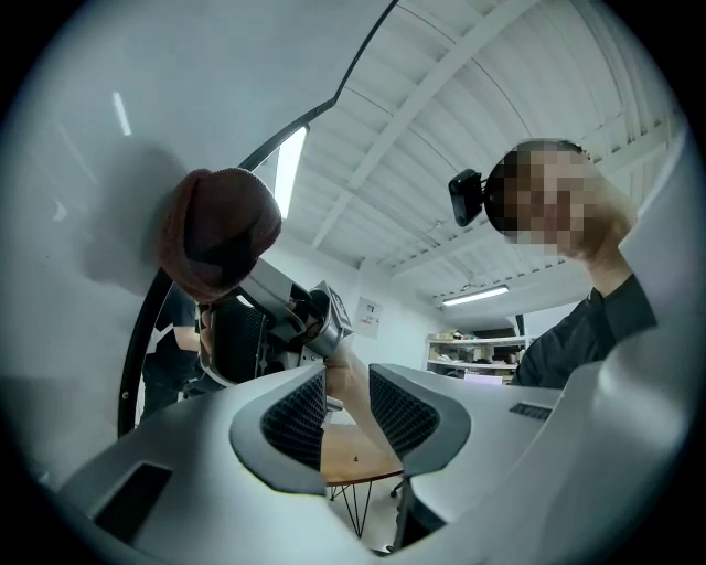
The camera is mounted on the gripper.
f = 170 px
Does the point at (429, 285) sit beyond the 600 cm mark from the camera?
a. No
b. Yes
a. No

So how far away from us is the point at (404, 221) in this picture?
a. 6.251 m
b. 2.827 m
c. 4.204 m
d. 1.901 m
d. 1.901 m

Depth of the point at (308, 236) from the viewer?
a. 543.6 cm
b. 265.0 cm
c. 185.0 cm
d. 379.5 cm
b. 265.0 cm

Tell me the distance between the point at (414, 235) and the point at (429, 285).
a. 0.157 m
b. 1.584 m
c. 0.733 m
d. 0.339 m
b. 1.584 m

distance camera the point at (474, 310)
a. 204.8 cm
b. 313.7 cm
b. 313.7 cm

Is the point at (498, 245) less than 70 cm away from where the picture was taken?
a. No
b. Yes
a. No

